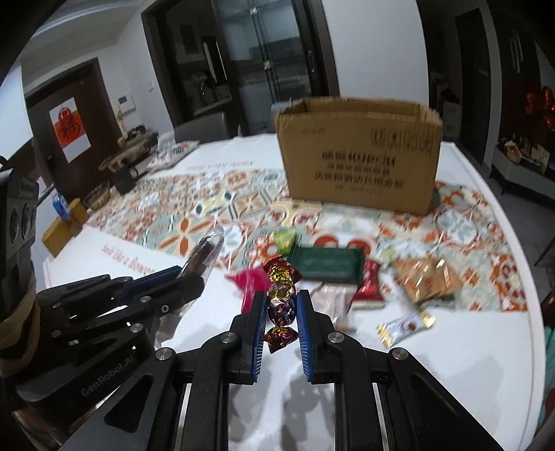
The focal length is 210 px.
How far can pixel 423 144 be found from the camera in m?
0.21

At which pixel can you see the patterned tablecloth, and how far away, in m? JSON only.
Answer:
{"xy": [194, 221], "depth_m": 0.395}

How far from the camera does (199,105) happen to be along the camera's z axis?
8.573ft

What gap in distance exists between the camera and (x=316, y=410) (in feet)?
0.43

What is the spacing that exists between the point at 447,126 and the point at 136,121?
13.935 feet

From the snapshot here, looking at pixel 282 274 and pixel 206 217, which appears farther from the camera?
pixel 206 217

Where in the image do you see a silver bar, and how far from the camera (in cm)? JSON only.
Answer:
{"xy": [404, 326], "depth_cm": 16.2}

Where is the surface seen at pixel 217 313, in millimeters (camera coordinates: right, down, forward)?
(-72, 103, 233)

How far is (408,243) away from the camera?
24.8 cm

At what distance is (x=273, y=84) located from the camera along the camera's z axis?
137.4cm

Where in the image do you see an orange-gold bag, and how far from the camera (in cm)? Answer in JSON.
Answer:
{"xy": [425, 279], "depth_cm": 16.7}

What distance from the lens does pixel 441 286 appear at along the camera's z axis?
6.42 inches

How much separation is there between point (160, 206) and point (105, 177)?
567mm

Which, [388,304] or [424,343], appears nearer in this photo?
[424,343]

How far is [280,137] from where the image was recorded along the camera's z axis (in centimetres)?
29.9

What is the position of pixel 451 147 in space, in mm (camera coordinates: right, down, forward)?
(529, -251, 465)

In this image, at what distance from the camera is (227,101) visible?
2.42 meters

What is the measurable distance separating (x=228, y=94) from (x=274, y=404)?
3.76 meters

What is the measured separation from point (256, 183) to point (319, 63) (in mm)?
1253

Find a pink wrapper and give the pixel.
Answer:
[248,281]

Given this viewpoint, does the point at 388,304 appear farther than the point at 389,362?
Yes

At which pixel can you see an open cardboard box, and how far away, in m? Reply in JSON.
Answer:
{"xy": [361, 155], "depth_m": 0.262}

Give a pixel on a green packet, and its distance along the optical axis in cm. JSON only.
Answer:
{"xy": [326, 267], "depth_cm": 22.4}
